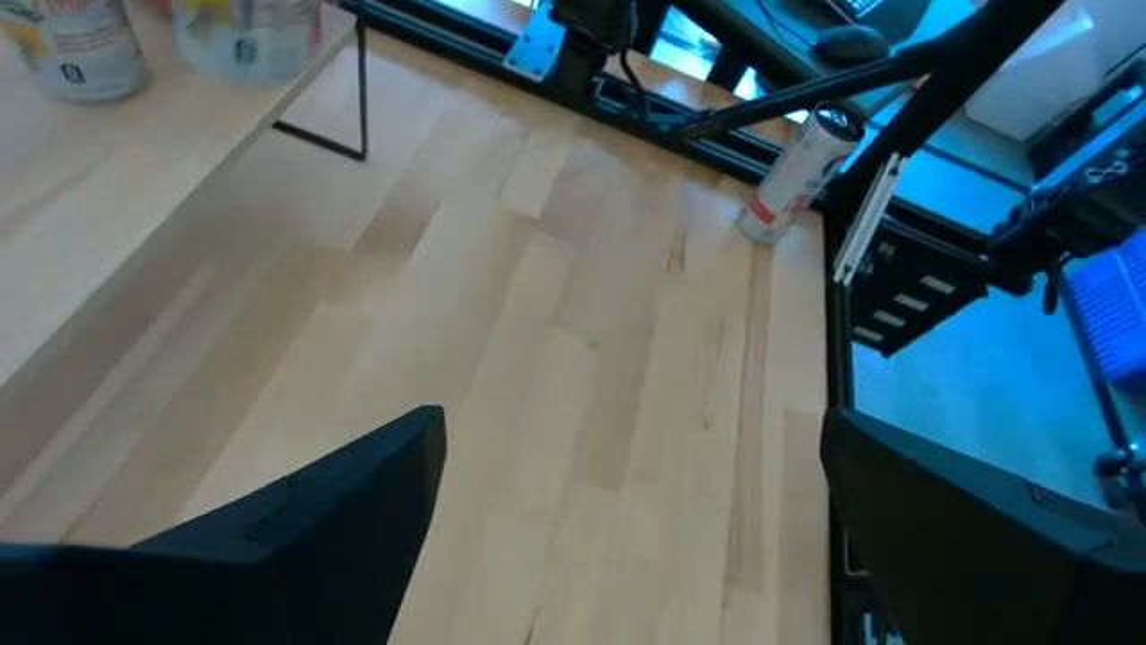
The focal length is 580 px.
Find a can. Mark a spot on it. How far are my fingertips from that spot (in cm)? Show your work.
Where the fingertips would meet: pixel (631, 430), depth ~ 11.0 cm
Can: pixel (826, 142), depth ~ 54.9 cm
Forward = object depth - fingertip depth = 54.9 - 11.0 = 43.9 cm
Right of the fingertips ~ 22.6 cm
Down from the fingertips ~ -19.6 cm
Straight-line distance = sqrt(forward**2 + right**2 + down**2) = sqrt(43.9**2 + 22.6**2 + (-19.6)**2) = 53.1 cm
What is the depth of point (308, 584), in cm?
6.3
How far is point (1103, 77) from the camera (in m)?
2.70
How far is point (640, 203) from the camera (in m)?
0.64
